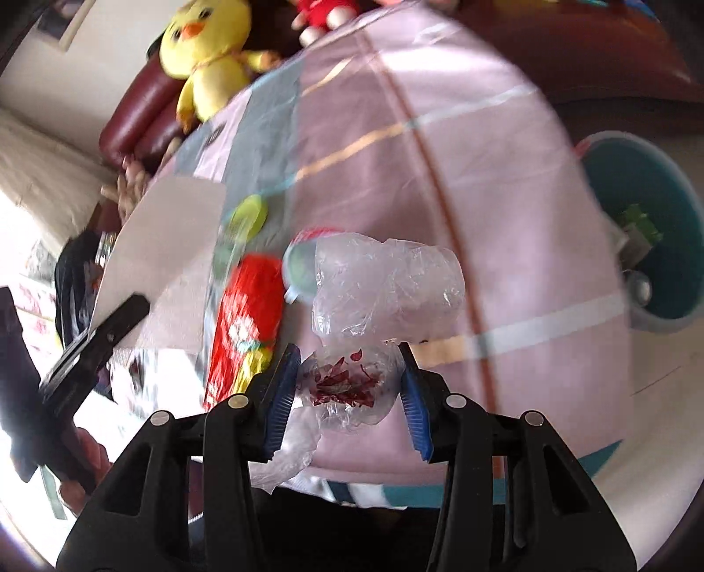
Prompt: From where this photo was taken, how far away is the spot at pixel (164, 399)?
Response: 30.1 cm

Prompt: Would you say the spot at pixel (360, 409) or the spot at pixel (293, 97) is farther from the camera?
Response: The spot at pixel (293, 97)

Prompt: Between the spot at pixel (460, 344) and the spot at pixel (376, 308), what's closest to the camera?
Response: The spot at pixel (376, 308)

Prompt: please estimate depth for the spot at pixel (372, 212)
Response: 21.5 cm

